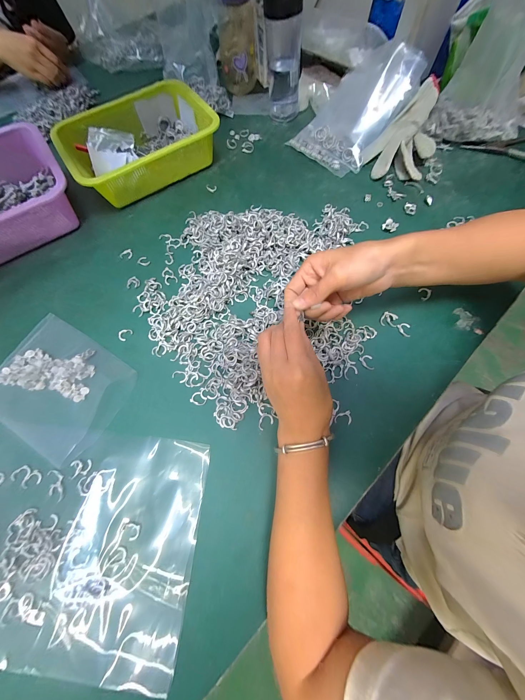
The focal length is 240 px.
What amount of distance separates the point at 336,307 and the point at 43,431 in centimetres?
39.3

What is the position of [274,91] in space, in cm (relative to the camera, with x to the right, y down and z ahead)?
(2.6, -57.3, 52.5)

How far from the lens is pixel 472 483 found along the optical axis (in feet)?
0.601

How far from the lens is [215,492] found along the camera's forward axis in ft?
0.918

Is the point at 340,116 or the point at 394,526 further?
the point at 340,116

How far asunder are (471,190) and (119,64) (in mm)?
868

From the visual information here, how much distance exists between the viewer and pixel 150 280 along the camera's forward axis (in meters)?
0.385

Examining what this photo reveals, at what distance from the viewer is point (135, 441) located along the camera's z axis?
0.306m

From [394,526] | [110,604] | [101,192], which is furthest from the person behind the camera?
[101,192]

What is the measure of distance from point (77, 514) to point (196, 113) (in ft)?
2.198

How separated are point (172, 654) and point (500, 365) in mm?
1414

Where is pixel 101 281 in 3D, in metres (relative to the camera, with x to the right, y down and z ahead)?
(-0.268, -0.113, 0.393)

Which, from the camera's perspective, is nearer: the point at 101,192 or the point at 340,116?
the point at 101,192

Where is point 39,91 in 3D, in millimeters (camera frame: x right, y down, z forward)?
(-545, -631, 577)

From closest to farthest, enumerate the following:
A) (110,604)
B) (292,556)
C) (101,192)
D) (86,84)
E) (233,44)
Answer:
(292,556) → (110,604) → (101,192) → (233,44) → (86,84)

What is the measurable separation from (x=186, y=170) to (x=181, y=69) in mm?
265

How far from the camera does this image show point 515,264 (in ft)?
0.866

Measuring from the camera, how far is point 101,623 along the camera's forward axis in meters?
0.238

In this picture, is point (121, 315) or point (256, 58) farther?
point (256, 58)

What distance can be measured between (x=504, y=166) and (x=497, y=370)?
92.0 centimetres

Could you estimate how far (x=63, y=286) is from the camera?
1.284 feet

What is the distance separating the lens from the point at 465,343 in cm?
32.7

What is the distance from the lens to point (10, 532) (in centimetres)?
27.1
